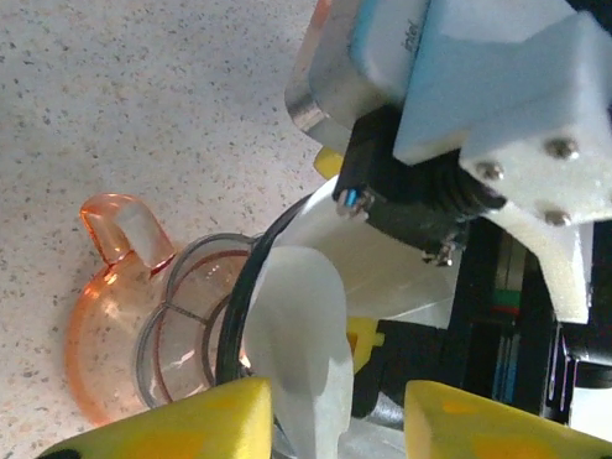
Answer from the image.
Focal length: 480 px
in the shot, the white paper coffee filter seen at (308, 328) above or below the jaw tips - Above.
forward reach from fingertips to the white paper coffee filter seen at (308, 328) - 1.5 centimetres.
